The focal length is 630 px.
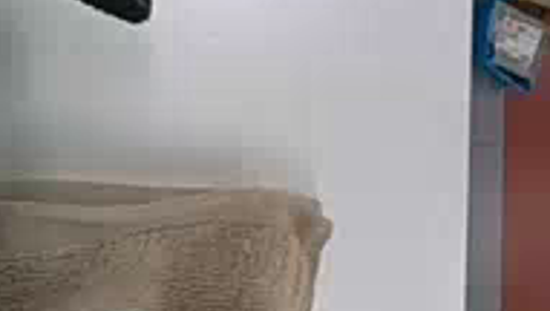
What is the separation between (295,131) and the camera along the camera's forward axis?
283mm

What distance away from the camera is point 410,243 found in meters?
0.341

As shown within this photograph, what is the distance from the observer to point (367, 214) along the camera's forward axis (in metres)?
0.317

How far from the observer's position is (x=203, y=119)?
0.831 ft

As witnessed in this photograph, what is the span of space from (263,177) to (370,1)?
0.350 ft

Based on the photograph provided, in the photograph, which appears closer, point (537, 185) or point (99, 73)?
point (99, 73)

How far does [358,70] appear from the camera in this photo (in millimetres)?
307

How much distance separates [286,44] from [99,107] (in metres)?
0.087

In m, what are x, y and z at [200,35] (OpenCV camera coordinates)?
(-0.027, -0.046, 0.251)

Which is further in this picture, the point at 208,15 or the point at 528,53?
the point at 528,53

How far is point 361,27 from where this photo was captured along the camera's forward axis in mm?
307

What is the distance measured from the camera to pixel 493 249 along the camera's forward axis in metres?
2.035

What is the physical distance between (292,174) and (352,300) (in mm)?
78

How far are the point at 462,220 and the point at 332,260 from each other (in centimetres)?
11.0

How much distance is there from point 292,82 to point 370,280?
0.114m

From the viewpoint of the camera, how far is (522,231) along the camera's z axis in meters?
2.184

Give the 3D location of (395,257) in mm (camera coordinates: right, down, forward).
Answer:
(66, 56, 333)

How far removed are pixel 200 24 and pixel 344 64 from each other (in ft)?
0.261

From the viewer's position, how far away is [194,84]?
25.0cm

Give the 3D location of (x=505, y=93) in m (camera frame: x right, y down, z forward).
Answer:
(0.786, -0.214, 2.040)
